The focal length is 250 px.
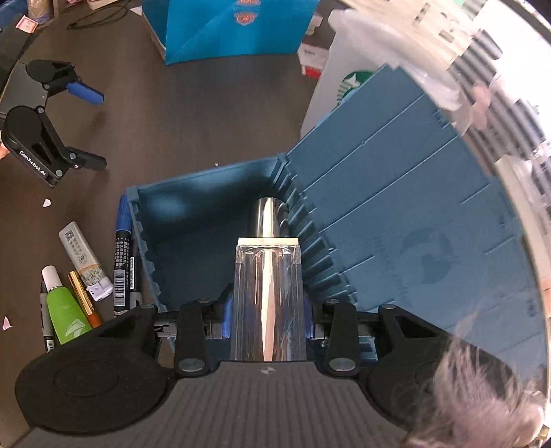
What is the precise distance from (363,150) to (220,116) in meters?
0.227

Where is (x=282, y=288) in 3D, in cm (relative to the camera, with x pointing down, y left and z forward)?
(2.4, -0.7, 10.2)

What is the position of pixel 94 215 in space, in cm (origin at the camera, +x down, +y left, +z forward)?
(-1.3, 17.2, 21.7)

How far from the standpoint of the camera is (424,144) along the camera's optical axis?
12.0 cm

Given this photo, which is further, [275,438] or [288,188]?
[288,188]

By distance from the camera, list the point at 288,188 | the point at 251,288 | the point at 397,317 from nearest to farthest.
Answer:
the point at 397,317 → the point at 251,288 → the point at 288,188

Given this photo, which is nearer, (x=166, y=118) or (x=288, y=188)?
(x=288, y=188)

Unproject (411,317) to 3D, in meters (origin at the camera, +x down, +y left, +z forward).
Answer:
(0.031, -0.052, 0.077)

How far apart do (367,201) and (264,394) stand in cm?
13.1

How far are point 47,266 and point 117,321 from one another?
19.7 centimetres

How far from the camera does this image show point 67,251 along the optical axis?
0.188 m

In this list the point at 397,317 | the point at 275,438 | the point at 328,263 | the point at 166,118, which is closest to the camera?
the point at 275,438

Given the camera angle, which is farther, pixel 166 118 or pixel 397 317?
pixel 166 118

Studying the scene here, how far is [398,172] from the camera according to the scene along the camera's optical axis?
0.133 meters

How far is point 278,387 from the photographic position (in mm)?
49

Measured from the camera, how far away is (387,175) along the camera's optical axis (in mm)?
138

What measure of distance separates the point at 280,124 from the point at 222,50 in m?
0.195

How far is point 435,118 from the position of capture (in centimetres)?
11.3

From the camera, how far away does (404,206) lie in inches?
5.23

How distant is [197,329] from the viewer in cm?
7.2

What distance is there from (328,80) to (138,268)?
0.268 meters

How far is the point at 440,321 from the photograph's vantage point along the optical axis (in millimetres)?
119

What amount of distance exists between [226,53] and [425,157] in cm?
40.4
